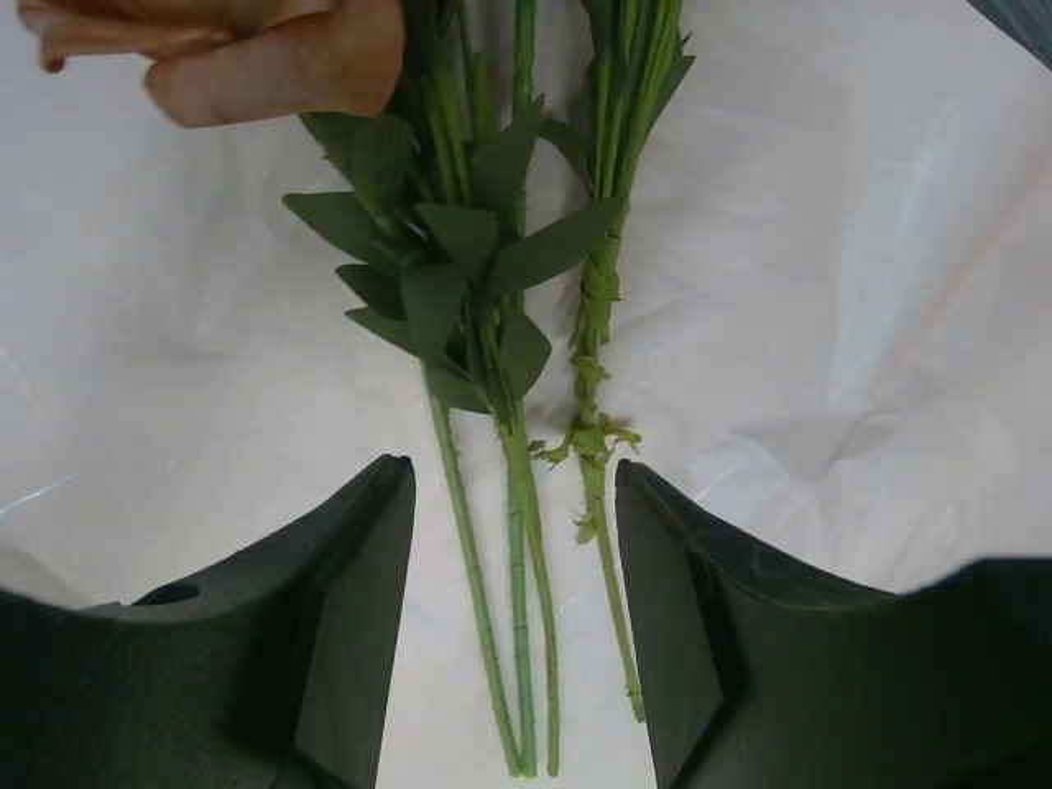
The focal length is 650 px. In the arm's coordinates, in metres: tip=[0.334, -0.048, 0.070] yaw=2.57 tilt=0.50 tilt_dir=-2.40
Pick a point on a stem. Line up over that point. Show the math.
Stem: at (439, 415)
Going straight down, the gripper lands at: (498, 422)
Error right in the image ~ -0.015 m
Error up in the image ~ -0.006 m
Image right, in the arm's axes = (cos(yaw), sin(yaw)) = (cos(2.57), sin(2.57)) = (-0.841, 0.541)
Image up, in the arm's axes = (-sin(yaw), cos(yaw)) = (-0.541, -0.841)
Move = error right * image right + error up * image up = -0.015 * (-0.841, 0.541) + (-0.006) * (-0.541, -0.841) = (0.016, -0.003) m
Goal = tip + move = (0.334, -0.048) + (0.016, -0.003) = (0.350, -0.051) m
Length of the move = sqrt(0.016**2 + (-0.003)**2) = 0.016 m
Lined up before the move (within 0.02 m)? 0.016 < 0.02, so yes
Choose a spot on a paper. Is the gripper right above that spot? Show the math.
Paper: at (830, 354)
Going straight down, the gripper lands at: (498, 422)
Error right in the image ~ 0.113 m
Error up in the image ~ 0.007 m
Image right, in the arm's axes = (cos(yaw), sin(yaw)) = (cos(2.57), sin(2.57)) = (-0.841, 0.541)
Image up, in the arm's axes = (-sin(yaw), cos(yaw)) = (-0.541, -0.841)
Move = error right * image right + error up * image up = 0.113 * (-0.841, 0.541) + 0.007 * (-0.541, -0.841) = (-0.099, 0.055) m
Goal = tip + move = (0.334, -0.048) + (-0.099, 0.055) = (0.235, 0.007) m
Length of the move = sqrt((-0.099)**2 + 0.055**2) = 0.113 m
Lined up (within 0.02 m)? 0.113 >= 0.02, so no
